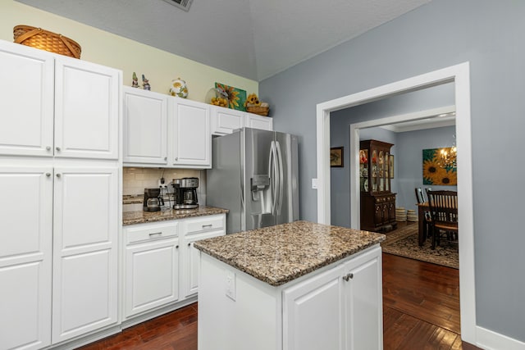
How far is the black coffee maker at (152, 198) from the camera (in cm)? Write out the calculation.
Edge pixels: (152, 187), (152, 211)
Physical size ≈ 25.2 cm
Size in the image = 211 - 187 = 24 px
Focal length ≈ 240 px
Depth = focal length × physical size / size in the image = 240 × 25.2 / 24 = 252.0 cm
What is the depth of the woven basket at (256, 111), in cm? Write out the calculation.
Edge pixels: (246, 109), (269, 111)
Physical size ≈ 32.4 cm
Size in the image = √((269 - 246)² + (111 - 109)²) = 23 px
Depth = focal length × physical size / size in the image = 240 × 32.4 / 23 = 338.1 cm
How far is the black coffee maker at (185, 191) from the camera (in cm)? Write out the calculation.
Edge pixels: (185, 177), (185, 209)
Physical size ≈ 35.7 cm
Size in the image = 209 - 177 = 32 px
Depth = focal length × physical size / size in the image = 240 × 35.7 / 32 = 267.8 cm
